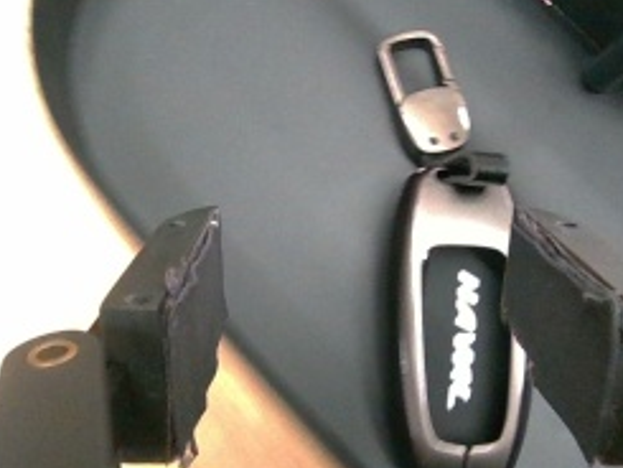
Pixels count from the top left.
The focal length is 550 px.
Query: Would the right arm have the shorter reach to the key fob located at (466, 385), if arms stood at the photo's left and right edges?
Result: yes
Query: Would the centre of the photo get closer to the key fob if the key fob were nudged slightly rightward?
Result: no
